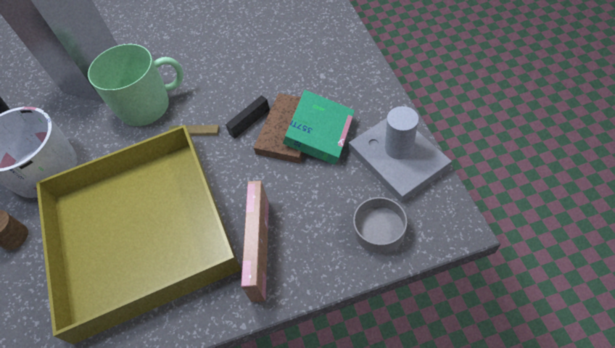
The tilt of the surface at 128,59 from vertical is 1°.
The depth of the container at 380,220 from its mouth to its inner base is 2.1 cm.
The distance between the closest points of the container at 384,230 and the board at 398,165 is 1.6 cm.
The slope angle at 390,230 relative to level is 0°.
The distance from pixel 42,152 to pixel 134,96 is 13.5 cm.
